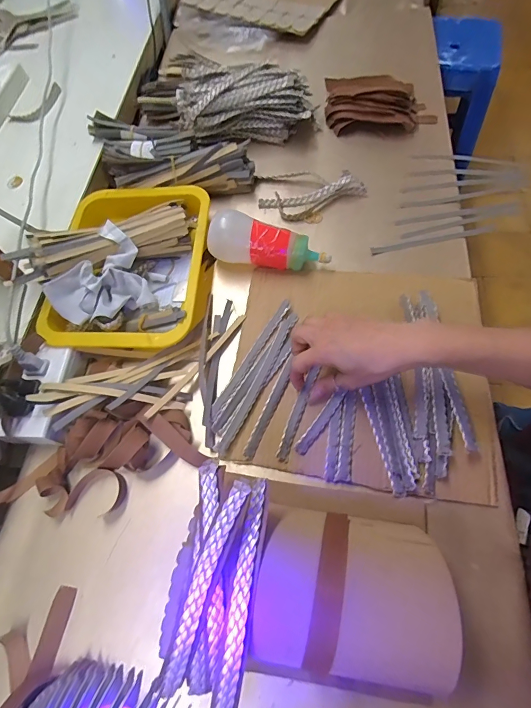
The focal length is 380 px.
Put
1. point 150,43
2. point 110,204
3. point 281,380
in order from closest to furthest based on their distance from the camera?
point 281,380, point 110,204, point 150,43

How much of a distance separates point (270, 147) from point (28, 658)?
2.323 feet

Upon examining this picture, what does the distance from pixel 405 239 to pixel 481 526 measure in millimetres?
358

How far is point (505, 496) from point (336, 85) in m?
0.64

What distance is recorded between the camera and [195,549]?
0.28m

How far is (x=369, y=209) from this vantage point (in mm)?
539

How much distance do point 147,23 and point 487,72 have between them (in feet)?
2.97

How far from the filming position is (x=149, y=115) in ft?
2.13

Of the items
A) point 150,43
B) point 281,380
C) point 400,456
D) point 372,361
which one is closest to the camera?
point 372,361

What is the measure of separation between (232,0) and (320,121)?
1.319 feet

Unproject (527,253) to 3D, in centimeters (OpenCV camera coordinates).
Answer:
(91.0, -35.1, 131.3)

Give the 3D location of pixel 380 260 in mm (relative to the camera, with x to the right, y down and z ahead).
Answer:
(155, -125, 509)

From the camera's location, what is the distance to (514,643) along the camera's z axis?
0.33 meters

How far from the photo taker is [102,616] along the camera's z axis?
36.5 centimetres

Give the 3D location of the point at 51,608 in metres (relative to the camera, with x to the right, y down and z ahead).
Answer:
(-0.207, 0.246, 0.366)

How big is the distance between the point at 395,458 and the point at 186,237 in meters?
0.38

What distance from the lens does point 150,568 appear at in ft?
1.26

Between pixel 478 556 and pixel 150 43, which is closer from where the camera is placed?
pixel 478 556

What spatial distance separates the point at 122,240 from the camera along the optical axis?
48.2 cm

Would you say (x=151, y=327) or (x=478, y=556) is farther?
(x=151, y=327)

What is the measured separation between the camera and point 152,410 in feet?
1.35

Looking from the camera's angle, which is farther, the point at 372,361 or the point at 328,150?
the point at 328,150

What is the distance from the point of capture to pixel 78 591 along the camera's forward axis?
14.78 inches
